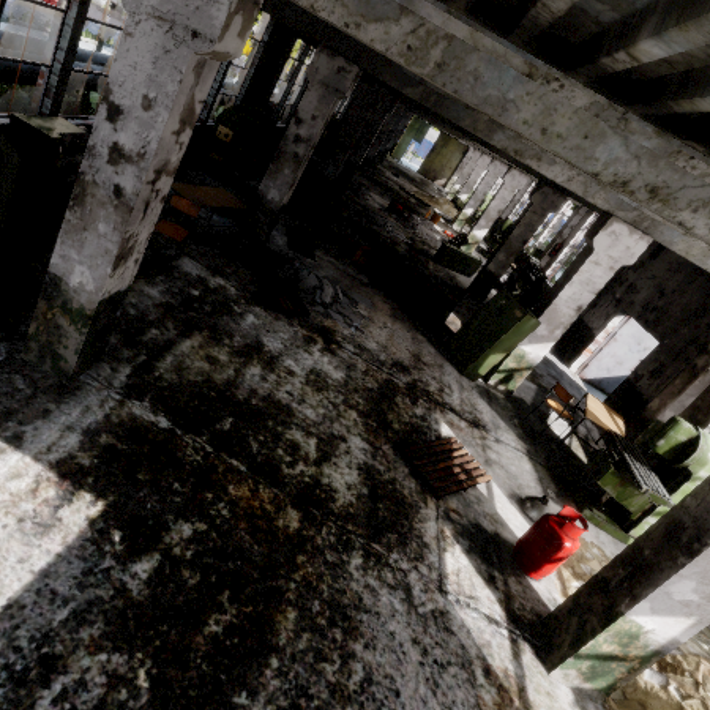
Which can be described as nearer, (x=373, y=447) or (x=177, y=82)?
(x=177, y=82)

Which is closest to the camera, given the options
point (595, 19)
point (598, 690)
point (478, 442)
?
point (595, 19)

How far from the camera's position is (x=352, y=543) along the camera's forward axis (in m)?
5.28

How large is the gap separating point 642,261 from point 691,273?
2.35 m

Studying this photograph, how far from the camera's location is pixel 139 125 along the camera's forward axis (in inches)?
144

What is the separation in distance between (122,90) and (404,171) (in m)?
37.9

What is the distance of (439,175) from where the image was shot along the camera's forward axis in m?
43.2

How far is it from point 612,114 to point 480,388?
24.8ft

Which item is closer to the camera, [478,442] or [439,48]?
[439,48]

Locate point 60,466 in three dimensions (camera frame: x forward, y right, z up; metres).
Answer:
(4.12, -2.46, -0.92)

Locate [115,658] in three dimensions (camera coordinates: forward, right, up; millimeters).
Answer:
(3353, -1562, -1949)

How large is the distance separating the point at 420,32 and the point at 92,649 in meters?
4.57

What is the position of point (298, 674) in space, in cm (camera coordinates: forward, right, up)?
(397, -44, -235)

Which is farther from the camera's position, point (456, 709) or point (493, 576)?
point (493, 576)

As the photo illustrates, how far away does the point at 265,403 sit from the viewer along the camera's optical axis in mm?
6294

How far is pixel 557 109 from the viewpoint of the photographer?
10.9ft

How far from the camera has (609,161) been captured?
3.47 meters

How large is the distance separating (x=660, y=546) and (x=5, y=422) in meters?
5.85

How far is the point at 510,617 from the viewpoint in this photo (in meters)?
5.71

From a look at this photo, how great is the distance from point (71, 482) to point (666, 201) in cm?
494

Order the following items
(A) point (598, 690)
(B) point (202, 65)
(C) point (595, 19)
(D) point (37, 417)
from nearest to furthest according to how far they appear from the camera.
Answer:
(C) point (595, 19), (B) point (202, 65), (D) point (37, 417), (A) point (598, 690)

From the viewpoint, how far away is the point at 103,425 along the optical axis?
4.68 metres

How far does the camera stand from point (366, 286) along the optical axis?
1186 centimetres
